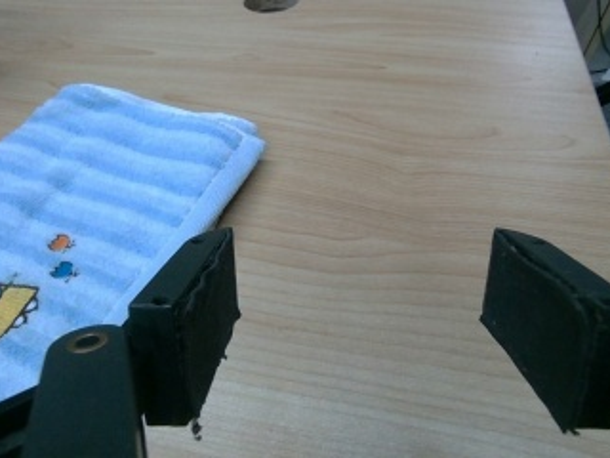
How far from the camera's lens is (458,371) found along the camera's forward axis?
152 mm

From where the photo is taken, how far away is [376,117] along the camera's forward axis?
9.88 inches

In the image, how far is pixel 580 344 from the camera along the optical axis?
66 mm

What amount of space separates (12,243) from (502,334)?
19.4 centimetres

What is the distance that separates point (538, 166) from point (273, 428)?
0.606ft

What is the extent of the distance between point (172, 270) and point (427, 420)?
4.31 inches

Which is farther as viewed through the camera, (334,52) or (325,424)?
(334,52)

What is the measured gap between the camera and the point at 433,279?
0.177 m

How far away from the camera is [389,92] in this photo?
0.266 meters

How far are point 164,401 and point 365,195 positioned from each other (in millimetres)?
157

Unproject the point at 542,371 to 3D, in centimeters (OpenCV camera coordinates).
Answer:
(4.5, 2.7, 7.6)

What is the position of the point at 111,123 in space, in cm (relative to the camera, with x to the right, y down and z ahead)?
(-10.5, -5.8, 23.0)

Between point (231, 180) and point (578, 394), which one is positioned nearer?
point (578, 394)

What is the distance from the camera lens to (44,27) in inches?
14.13

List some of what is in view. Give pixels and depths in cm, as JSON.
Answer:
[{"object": "towel", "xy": [65, 220], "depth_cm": 19.1}]

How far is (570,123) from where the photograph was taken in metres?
0.237

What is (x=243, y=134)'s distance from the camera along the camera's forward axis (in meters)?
0.222

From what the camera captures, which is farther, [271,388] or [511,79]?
[511,79]
